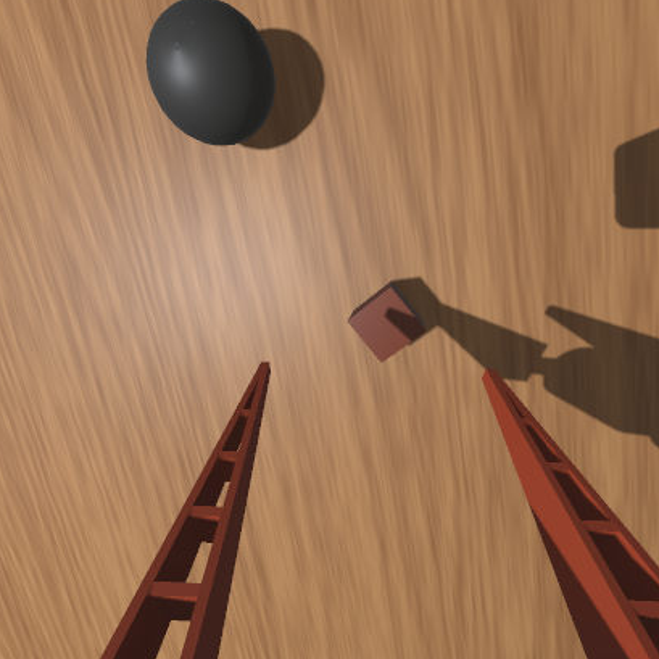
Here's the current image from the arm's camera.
[request] Which is nearer in depth, point 60,547 or the block at 387,323?
[reply] the block at 387,323
[request] The ball at 210,71 is how far from the camera in inches? Round it.
[reply] 6 inches
[request] From where the camera is, is point 497,147 the more distant one compared to point 192,305?
[reply] no
